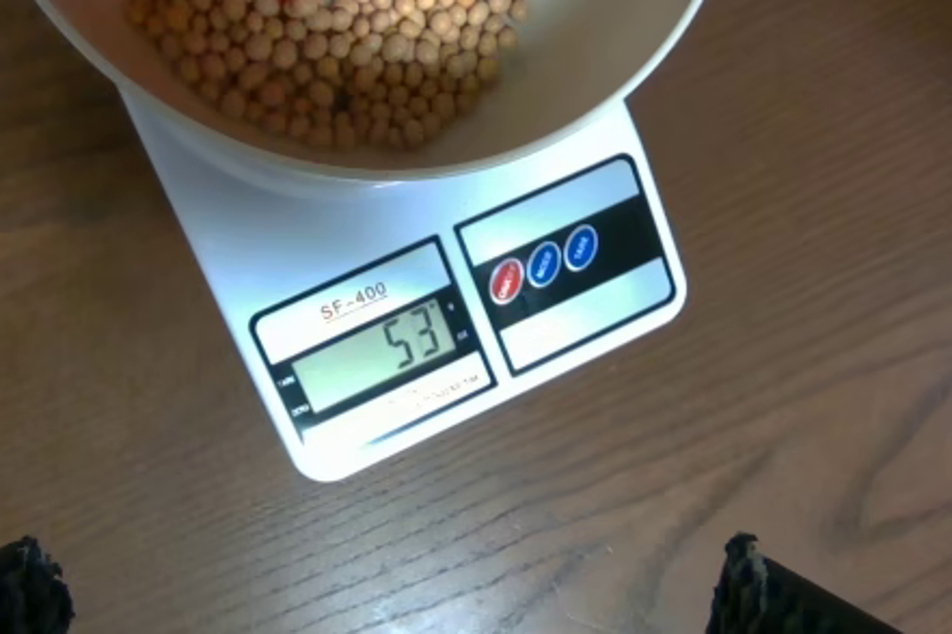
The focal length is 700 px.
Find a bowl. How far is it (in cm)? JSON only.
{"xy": [612, 3], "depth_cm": 18.3}
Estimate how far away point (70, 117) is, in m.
0.23
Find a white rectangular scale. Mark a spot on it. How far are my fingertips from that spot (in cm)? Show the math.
Where the fingertips would meet: at (386, 594), depth ≈ 9.5 cm
White rectangular scale: at (419, 294), depth ≈ 23.2 cm
Ahead = object depth - fingertip depth = 23.2 - 9.5 = 13.7 cm
Right of the fingertips ≈ 1.0 cm
Down from the fingertips ≈ -5.1 cm
Distance = √(ahead² + right² + down²) = √(13.7² + 1.0² + (-5.1)²) = 14.7 cm
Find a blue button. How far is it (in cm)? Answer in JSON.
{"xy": [583, 244], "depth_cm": 24.0}
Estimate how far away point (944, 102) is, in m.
0.28
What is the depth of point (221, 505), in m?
0.24
